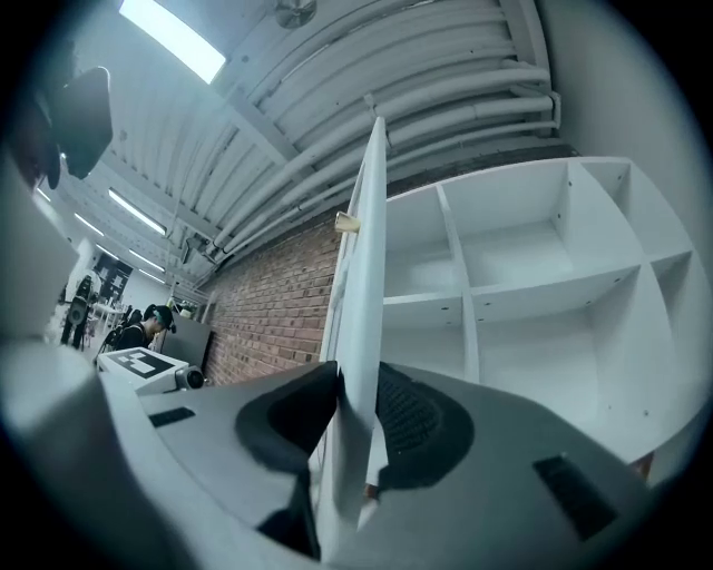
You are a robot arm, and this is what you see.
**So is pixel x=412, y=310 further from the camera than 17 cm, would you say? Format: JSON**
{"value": true}

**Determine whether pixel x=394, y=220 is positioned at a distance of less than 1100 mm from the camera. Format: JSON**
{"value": true}

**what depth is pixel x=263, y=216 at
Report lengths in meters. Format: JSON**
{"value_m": 1.330}

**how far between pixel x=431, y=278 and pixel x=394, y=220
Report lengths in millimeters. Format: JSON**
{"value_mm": 223}

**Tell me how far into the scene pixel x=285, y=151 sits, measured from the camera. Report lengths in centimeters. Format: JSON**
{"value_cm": 102.6}

